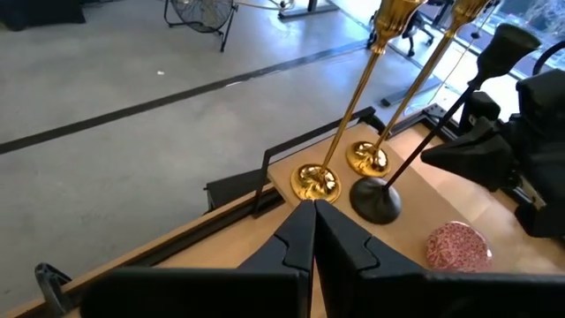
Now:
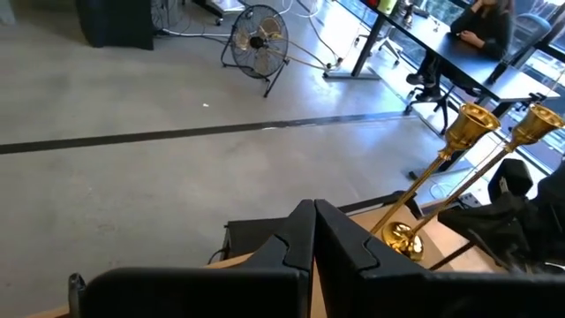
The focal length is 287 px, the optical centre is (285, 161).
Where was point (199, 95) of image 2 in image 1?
[150, 64]
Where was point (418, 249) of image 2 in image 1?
[382, 163]
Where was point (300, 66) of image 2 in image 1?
[252, 10]
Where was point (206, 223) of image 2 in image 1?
[190, 192]
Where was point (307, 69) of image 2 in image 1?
[260, 12]
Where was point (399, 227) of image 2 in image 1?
[362, 146]
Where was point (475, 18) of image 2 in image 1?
out of view
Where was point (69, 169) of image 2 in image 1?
[31, 169]
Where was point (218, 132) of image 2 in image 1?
[181, 99]
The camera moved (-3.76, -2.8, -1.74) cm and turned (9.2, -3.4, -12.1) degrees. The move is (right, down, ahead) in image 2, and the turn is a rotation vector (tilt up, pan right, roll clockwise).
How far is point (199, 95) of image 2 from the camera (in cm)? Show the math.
Same point in image 1: (150, 64)
Lens distortion: small
Corrected for the turn = (150, 64) rotated by (-9.2, 3.4, 12.1) degrees = (193, 92)
Shift in x = 193 - 199 = -6 px, too small to triangulate
Depth: about 212.6 cm
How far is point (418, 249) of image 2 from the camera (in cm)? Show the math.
Same point in image 1: (382, 163)
Lens distortion: small
Corrected for the turn = (382, 163) rotated by (-9.2, 3.4, 12.1) degrees = (396, 233)
Shift in x = 396 - 418 = -22 px
Pixels from centre = 396 - 285 = 111 px
Depth = (focal length * move right - pixels from centre * move ahead) / shift = (287 * (-3.76) - 111 * (-1.74)) / (-22) = (-1079.12 - (-193.14)) / (-22) = -885.98 / (-22) = 40.3 cm
